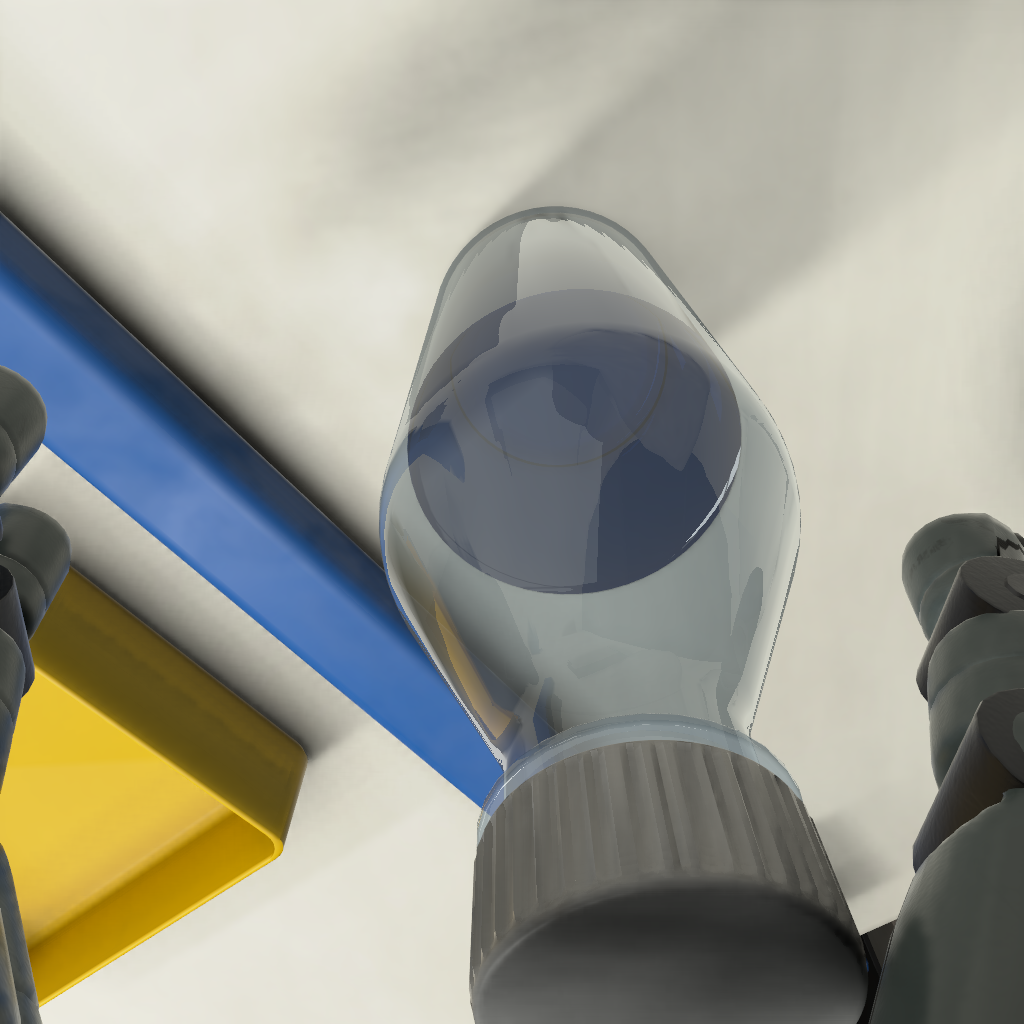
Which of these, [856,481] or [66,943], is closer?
[856,481]

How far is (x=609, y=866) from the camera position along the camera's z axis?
0.223 ft

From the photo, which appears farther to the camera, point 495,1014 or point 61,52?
point 61,52

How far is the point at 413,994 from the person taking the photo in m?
0.442

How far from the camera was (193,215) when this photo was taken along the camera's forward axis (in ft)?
0.818

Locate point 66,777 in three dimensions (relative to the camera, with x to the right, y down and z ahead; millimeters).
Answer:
(-196, 117, 358)

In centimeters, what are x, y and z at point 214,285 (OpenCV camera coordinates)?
(-9.4, -7.2, 25.9)

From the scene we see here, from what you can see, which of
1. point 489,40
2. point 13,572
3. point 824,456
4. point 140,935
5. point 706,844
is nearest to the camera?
point 706,844

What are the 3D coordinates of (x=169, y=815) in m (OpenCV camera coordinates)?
(-0.155, 0.138, 0.370)

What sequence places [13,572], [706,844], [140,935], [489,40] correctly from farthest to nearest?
1. [140,935]
2. [489,40]
3. [13,572]
4. [706,844]

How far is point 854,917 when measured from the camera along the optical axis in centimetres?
41.3

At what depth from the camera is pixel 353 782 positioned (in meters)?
0.365

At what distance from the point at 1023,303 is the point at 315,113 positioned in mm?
229

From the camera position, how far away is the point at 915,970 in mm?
62

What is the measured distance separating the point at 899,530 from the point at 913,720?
98mm

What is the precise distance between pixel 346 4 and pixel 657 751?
0.739 feet

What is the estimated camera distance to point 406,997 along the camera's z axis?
44.3 centimetres

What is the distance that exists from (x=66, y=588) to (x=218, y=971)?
0.253 meters

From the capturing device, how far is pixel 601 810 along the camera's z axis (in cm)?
7.3

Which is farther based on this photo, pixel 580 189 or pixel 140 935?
pixel 140 935

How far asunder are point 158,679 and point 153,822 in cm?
10.6

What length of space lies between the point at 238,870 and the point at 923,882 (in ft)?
1.021

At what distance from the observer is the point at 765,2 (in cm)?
22.4
